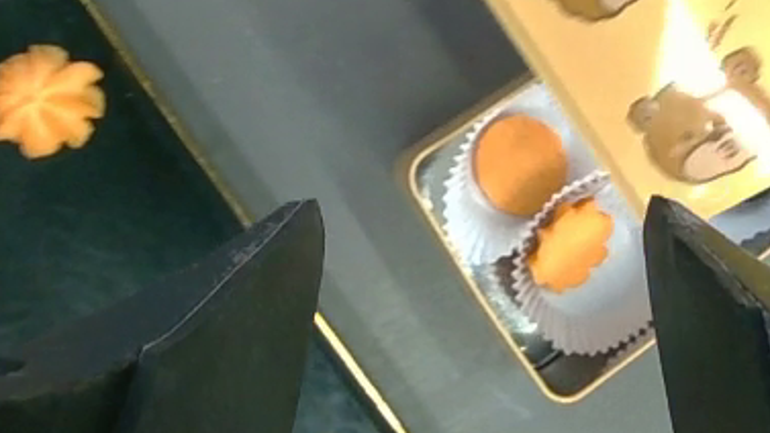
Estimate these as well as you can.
1. fingertips to the orange cookie at (x=519, y=162) under 0.09 m?
A: Yes B: No
B
